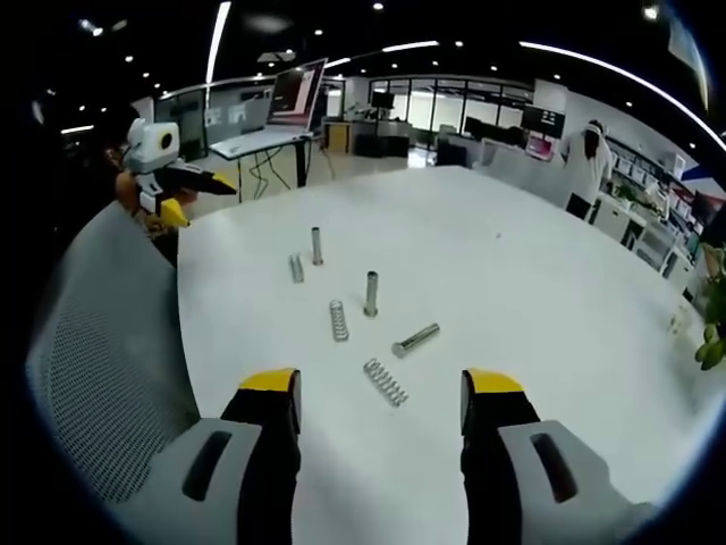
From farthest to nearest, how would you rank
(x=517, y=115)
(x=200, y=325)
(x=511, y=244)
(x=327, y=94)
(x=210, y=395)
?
(x=327, y=94)
(x=517, y=115)
(x=511, y=244)
(x=200, y=325)
(x=210, y=395)

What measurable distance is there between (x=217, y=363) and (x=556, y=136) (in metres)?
3.381

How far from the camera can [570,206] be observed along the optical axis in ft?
2.923

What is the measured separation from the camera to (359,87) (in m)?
4.813

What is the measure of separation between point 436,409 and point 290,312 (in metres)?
0.201

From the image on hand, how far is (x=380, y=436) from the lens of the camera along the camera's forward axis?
172 millimetres

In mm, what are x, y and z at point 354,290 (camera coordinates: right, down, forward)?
(-24, 28, 326)

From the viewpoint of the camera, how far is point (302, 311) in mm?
287

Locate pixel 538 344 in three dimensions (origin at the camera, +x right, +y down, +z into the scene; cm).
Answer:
(21.8, 9.9, 25.0)

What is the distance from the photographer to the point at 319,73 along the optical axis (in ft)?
1.676

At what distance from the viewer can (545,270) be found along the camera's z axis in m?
0.391

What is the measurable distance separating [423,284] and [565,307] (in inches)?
10.19

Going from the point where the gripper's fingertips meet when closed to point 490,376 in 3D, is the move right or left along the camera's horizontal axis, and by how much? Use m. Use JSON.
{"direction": "right", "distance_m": 0.046}

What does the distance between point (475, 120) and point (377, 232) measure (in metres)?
4.792

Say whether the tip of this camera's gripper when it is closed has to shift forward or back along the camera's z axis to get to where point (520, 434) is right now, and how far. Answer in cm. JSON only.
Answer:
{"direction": "back", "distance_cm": 7.8}

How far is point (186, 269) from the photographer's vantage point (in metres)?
0.336

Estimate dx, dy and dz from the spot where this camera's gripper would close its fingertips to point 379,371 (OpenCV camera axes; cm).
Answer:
(0.3, 4.2, 10.2)

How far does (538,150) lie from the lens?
7.805 feet

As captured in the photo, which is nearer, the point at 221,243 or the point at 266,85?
the point at 221,243

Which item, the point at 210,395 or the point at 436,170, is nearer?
the point at 210,395

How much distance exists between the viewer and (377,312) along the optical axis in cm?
28.8

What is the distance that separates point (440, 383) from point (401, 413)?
5.3 centimetres

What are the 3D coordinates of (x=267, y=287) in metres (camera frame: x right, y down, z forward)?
(-0.149, 0.027, 0.318)

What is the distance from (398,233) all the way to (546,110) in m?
3.147

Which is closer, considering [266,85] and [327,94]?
[266,85]

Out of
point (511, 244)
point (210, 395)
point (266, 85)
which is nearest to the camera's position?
point (210, 395)

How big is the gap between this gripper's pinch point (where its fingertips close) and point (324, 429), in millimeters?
103
